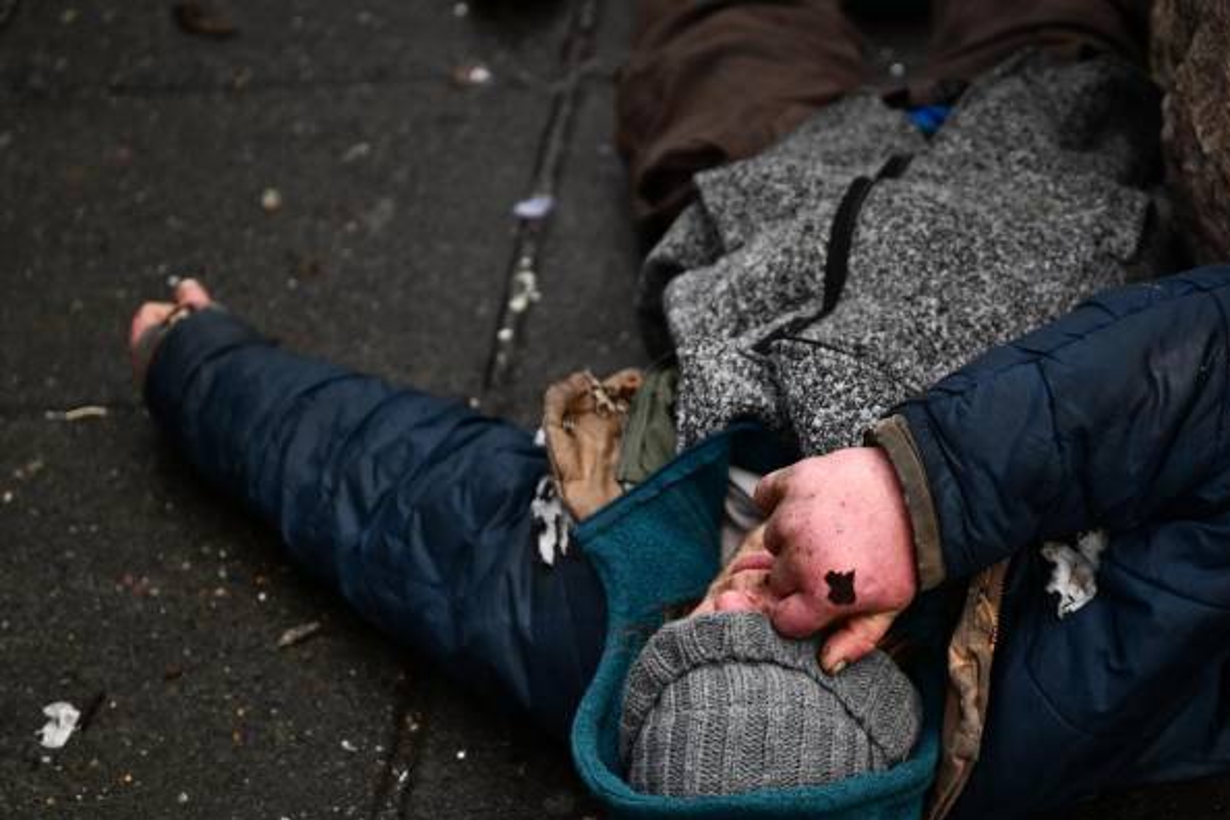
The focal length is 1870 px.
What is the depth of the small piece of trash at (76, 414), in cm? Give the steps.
Edges: (45, 418), (108, 410)
Actual size ≈ 10.4 cm
Size in the image = √((108 - 45)² + (418 - 410)²) = 64 px
Depth = focal length · actual size / size in the image = 1870 · 10.4 / 64 = 303.9 cm
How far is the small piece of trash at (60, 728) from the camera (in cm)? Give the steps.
Edges: (59, 700), (59, 749)
Actual size ≈ 6.7 cm
Size in the image = 749 - 700 = 49 px
Depth = focal length · actual size / size in the image = 1870 · 6.7 / 49 = 255.7 cm
